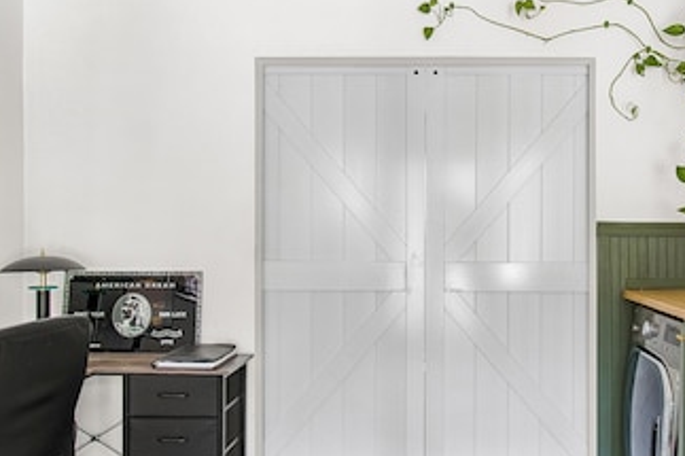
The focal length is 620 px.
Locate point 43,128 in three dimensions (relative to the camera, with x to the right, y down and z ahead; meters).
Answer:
(-1.32, -0.44, 3.11)

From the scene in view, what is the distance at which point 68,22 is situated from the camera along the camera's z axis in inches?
122

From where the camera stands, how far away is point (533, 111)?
113 inches

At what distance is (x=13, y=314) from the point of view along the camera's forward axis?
10.1 ft

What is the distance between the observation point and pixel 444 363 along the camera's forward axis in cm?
291

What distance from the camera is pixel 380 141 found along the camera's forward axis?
9.77 feet

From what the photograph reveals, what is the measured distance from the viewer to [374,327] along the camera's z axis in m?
2.97

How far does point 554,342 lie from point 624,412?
46 cm

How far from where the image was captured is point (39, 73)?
3123 millimetres

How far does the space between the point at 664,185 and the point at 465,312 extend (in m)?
1.08

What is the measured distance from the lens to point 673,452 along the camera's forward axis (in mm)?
1874

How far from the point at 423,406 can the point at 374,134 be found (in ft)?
4.30

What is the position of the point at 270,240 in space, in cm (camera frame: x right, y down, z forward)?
(-32, 7, 306)

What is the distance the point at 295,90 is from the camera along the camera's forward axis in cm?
305

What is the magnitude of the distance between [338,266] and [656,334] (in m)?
1.46

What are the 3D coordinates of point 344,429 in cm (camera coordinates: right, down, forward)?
(3, 96, 297)

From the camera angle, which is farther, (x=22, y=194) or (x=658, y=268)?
(x=22, y=194)

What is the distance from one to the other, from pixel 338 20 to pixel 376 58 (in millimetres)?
241

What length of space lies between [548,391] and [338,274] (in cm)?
114
